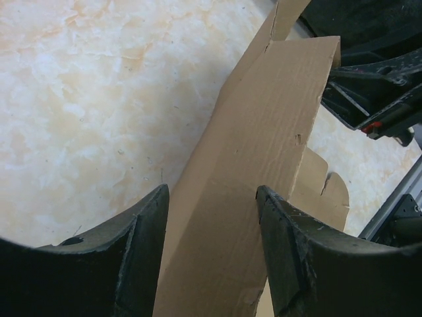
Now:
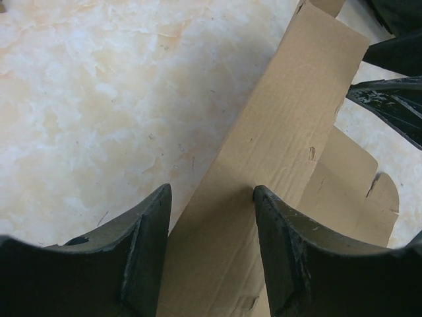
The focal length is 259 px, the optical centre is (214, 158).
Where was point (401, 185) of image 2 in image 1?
[350, 182]
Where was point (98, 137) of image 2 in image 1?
[68, 154]
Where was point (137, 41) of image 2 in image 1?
[102, 64]
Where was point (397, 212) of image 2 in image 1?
[348, 206]
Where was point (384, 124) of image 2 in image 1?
[330, 130]
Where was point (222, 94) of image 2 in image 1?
[185, 109]
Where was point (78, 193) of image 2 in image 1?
[49, 210]
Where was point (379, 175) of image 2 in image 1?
[330, 174]
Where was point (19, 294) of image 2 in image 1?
on the gripper
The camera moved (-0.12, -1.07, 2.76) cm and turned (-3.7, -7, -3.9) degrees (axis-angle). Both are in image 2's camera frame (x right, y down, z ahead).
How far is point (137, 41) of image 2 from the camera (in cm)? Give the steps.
In image 1: (102, 64)
Lens distortion: small
Corrected for the turn = (102, 64) rotated by (3.7, 7, 3.9) degrees = (142, 43)
Parallax in x = 142 - 137 = 5 px, too small to triangulate
Estimated depth: about 32.7 cm
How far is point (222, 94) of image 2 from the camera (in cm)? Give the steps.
In image 1: (185, 109)
Lens distortion: small
Corrected for the turn = (185, 109) rotated by (3.7, 7, 3.9) degrees = (221, 91)
Parallax in y = 91 - 94 = -3 px, too small to triangulate
Estimated depth: about 35.5 cm
